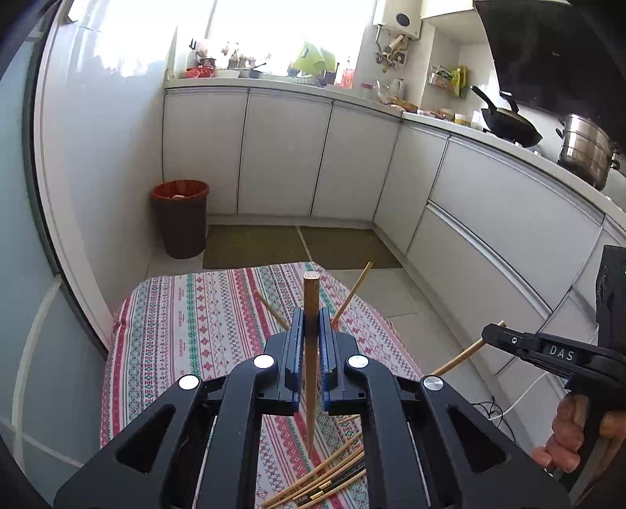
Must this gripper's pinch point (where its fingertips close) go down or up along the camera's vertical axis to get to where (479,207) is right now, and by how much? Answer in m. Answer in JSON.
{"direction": "up", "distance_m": 0.213}

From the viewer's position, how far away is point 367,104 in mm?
1020

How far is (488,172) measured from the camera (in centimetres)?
66.1

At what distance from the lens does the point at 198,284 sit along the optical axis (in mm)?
520

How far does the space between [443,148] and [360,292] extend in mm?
735

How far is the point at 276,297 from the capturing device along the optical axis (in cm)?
54.1

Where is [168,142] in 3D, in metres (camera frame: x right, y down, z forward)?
(-0.684, -0.534, 0.896)

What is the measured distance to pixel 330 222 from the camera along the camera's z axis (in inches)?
55.71

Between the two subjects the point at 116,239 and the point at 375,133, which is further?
the point at 375,133

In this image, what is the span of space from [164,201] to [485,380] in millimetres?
1426

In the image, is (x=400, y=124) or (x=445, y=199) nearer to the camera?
(x=445, y=199)

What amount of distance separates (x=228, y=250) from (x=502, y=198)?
1.157 metres

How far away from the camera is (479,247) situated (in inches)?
28.90

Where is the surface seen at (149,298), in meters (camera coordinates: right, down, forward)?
(-0.373, 0.097, 0.453)

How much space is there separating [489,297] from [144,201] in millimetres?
1365

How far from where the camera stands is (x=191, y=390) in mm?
61

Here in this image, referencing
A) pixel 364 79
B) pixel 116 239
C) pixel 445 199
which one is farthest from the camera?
pixel 364 79

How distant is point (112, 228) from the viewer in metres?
0.534

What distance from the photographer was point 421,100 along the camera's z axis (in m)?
1.251

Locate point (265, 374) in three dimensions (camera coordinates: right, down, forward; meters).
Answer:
(-0.016, 0.040, 0.073)

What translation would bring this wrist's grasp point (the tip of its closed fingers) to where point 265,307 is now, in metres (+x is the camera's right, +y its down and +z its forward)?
(-0.105, 0.077, 0.380)

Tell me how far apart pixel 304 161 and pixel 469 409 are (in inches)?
47.79

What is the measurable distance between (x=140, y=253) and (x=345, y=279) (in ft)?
2.926

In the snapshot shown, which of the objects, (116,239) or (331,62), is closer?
(116,239)

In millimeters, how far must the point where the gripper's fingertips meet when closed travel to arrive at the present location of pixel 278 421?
296

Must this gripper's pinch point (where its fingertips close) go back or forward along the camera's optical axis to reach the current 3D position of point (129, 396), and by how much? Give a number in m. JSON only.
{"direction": "forward", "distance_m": 0.135}

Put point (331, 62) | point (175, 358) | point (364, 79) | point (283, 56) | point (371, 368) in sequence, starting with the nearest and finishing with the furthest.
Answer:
1. point (371, 368)
2. point (175, 358)
3. point (331, 62)
4. point (283, 56)
5. point (364, 79)
